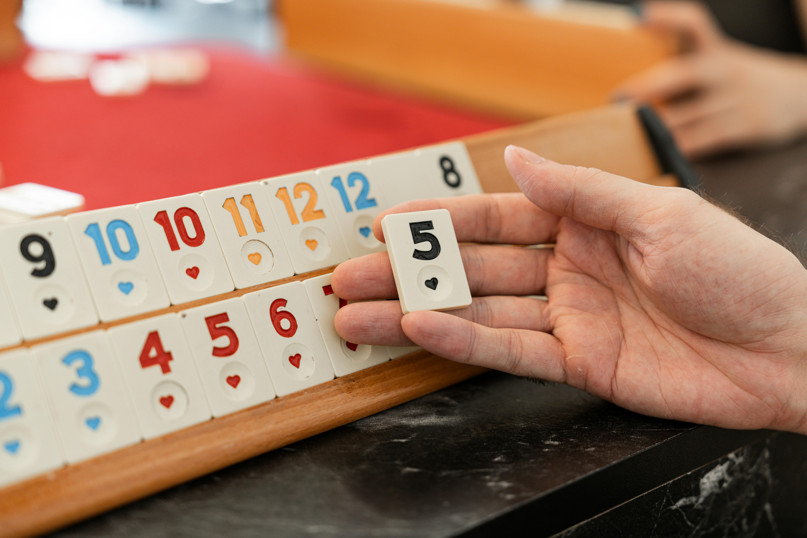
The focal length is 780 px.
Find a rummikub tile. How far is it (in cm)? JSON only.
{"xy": [87, 395], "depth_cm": 24.2}
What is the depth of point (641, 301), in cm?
30.5
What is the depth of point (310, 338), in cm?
27.6
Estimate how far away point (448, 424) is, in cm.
27.8
